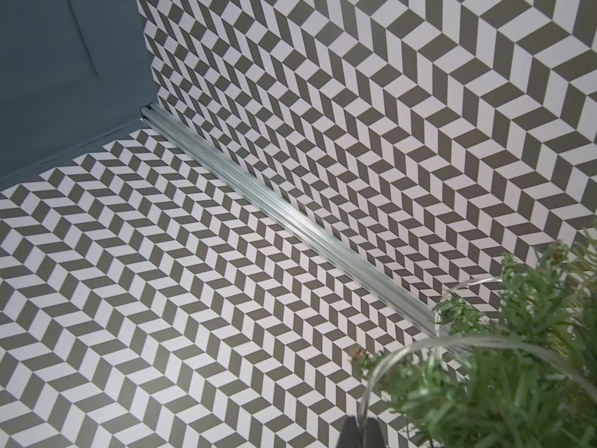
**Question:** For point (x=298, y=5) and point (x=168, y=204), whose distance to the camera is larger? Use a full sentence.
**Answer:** In this photo, of point (x=298, y=5) and point (x=168, y=204), the more distant one is point (x=168, y=204).

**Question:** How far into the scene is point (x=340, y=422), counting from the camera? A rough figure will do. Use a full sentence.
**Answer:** From the viewpoint of this photo, point (x=340, y=422) is 18 inches away.

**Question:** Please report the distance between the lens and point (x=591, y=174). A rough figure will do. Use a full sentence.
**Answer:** Point (x=591, y=174) has a depth from the camera of 11 inches.

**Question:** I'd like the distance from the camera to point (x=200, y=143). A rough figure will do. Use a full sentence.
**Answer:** Point (x=200, y=143) sits 27 inches from the camera.

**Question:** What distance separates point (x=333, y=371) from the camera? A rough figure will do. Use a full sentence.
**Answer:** Seen from the camera, point (x=333, y=371) lies at a depth of 20 inches.

